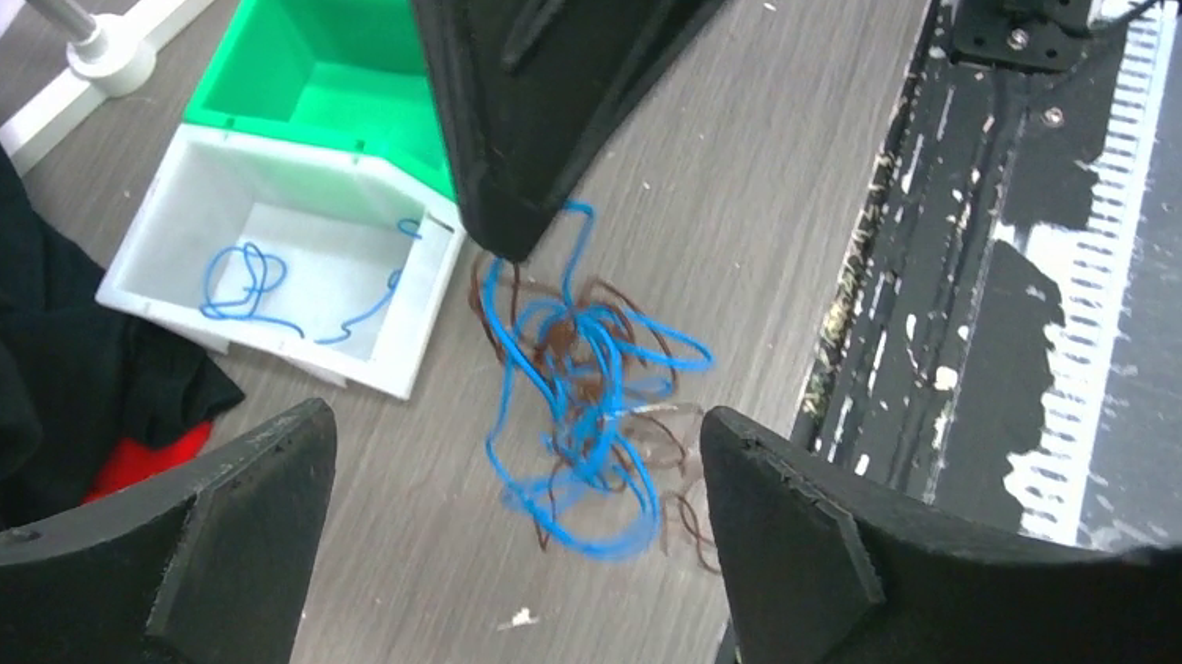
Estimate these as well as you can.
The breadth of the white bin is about 12 cm.
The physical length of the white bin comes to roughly 18 cm.
